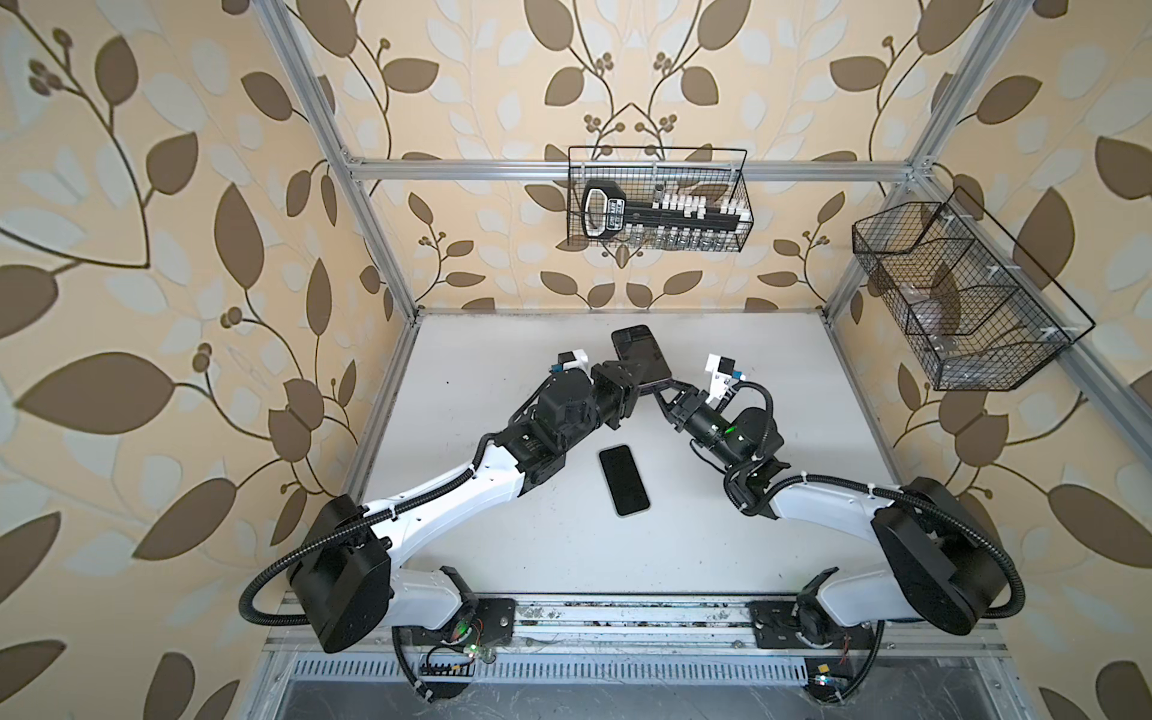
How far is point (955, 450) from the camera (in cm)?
84.4
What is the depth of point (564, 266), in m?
1.149
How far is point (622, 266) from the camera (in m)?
1.151
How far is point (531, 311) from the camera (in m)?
1.251
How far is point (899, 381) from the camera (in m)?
1.009
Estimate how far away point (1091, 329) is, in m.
0.581
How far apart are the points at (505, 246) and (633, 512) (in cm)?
68.9
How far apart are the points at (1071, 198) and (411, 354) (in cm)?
129.8
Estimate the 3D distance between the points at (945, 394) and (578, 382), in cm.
77.2
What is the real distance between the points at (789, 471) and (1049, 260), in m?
0.498
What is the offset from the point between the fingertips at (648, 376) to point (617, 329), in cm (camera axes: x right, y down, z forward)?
-5.1, -8.5, 5.7
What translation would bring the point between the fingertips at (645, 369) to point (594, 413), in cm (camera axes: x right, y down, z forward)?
-8.5, 6.0, -10.0
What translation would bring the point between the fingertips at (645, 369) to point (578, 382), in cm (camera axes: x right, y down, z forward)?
-10.7, 1.2, -16.4
